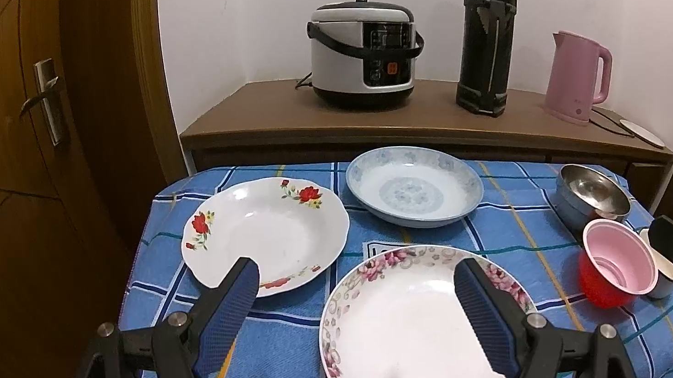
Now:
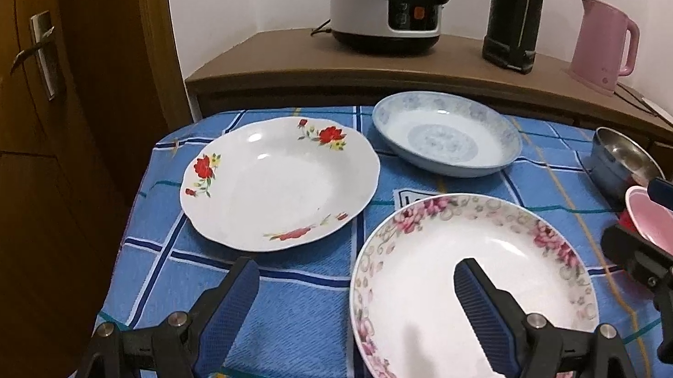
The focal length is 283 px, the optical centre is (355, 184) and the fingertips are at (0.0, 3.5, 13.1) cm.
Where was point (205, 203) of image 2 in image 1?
[202, 255]
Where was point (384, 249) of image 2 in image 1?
[350, 295]
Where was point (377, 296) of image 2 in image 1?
[344, 333]
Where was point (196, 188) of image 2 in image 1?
[194, 242]
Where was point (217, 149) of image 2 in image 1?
[211, 207]
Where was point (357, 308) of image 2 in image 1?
[325, 342]
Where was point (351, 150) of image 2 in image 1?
[325, 208]
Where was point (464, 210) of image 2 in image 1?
[422, 259]
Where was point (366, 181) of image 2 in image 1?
[337, 237]
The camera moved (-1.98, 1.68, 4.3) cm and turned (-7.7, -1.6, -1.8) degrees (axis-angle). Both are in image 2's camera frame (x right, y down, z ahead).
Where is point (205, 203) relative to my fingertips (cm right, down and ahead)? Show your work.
In image 1: (202, 255)
Lens distortion: too large to triangulate
Estimated depth ~ 21.5 cm
Right of the camera ~ -12.7 cm
Down from the camera ~ 1.6 cm
Offset = (right, down, depth) - fingertips = (-12.7, 1.6, 21.5) - (0.0, 3.5, 13.1) = (-12.7, -1.9, 8.4) cm
Between the fingers? no
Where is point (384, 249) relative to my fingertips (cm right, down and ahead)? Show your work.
In image 1: (350, 295)
Lens distortion: small
Without the rotation = (350, 295) rotated by (7.7, 1.6, 1.8) degrees = (355, 253)
Shift in x = 355 - 384 = -29 px
Pixels from centre = 355 - 355 = 0 px
Depth = (focal length * move right - pixels from centre * move ahead) / shift = (283 * (-1.98) - 0 * 4.3) / (-29) = (-560.34 - 0) / (-29) = -560.34 / (-29) = 19.3 cm
Right of the camera ~ 2.0 cm
Down from the camera ~ 4.6 cm
Offset = (right, down, depth) - fingertips = (2.0, 4.6, 19.3) - (0.0, 3.5, 13.1) = (2.0, 1.1, 6.2) cm
Between the fingers? no
